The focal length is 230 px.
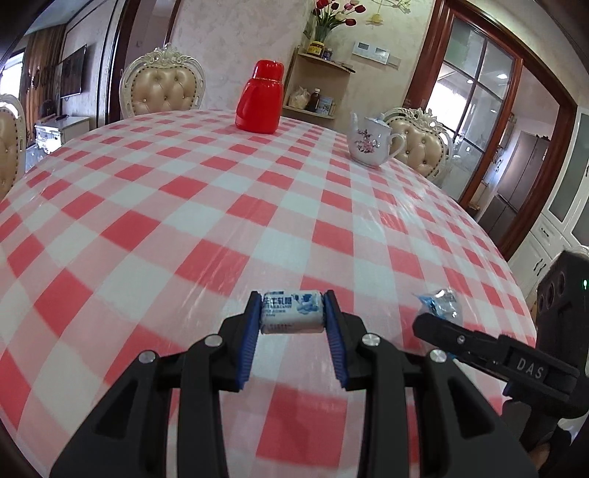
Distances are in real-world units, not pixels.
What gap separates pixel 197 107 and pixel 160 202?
4.151 feet

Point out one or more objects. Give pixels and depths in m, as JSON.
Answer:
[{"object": "wall shelf", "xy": [316, 84], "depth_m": 1.247}, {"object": "red thermos jug", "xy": [260, 97], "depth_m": 0.564}, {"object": "white floral teapot", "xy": [370, 142], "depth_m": 0.590}, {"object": "blue packet", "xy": [440, 302], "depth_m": 0.143}, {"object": "red-and-white checked tablecloth", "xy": [184, 221], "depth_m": 0.240}, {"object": "small white-and-blue wrapped candy", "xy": [291, 312], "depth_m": 0.113}]

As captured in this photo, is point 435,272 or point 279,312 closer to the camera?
point 279,312

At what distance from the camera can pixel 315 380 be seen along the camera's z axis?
0.469 ft

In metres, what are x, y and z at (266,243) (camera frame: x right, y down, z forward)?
(-0.031, 0.004, 0.251)

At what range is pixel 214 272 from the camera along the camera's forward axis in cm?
19.8

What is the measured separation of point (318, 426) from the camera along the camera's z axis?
0.372 feet

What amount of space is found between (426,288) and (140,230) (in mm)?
356

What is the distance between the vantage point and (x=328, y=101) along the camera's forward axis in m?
1.266

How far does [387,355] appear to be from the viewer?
6.8 centimetres

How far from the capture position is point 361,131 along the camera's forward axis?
600 mm

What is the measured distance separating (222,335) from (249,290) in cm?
11.0

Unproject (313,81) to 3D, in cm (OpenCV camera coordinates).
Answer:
(12.7, -103.9, 123.0)

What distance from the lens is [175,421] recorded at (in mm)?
84

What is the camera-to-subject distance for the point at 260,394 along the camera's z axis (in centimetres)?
12.5

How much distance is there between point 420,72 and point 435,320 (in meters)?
1.700

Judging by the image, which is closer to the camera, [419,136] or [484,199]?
[419,136]

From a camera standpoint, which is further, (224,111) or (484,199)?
(484,199)
